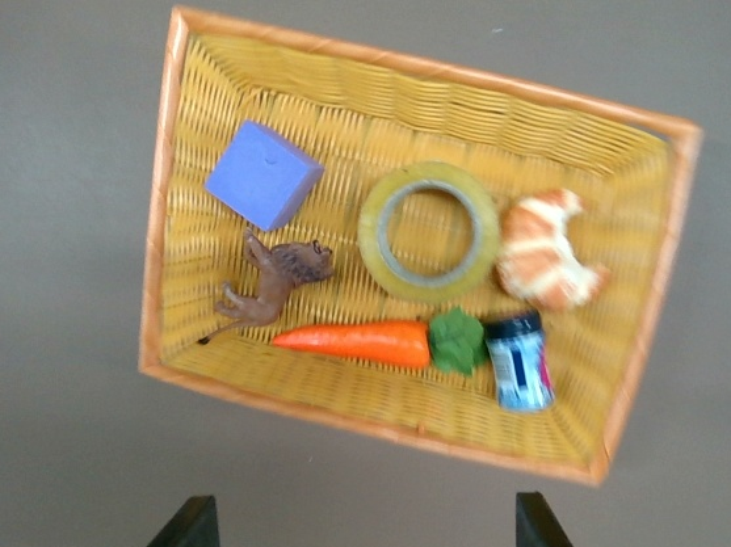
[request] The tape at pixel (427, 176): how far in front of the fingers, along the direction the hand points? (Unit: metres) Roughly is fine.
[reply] around 0.24 m
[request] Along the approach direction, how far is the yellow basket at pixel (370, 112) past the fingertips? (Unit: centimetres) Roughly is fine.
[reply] around 28 cm
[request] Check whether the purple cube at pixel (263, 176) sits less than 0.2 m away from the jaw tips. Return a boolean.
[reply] false
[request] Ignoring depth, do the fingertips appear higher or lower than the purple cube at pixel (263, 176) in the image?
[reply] lower
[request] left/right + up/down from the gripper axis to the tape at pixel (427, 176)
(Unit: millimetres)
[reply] 32 mm right / 140 mm up
